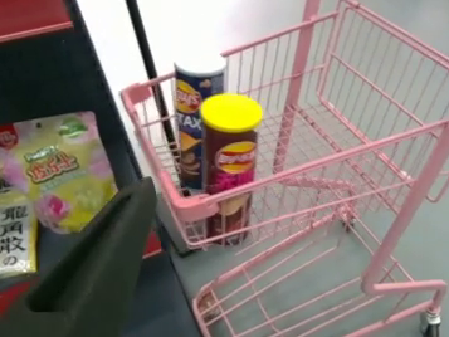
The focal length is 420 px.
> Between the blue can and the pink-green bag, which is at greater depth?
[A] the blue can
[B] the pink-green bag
B
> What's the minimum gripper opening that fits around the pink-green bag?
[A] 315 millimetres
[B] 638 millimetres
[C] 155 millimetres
C
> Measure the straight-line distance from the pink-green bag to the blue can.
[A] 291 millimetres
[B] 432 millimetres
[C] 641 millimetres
A
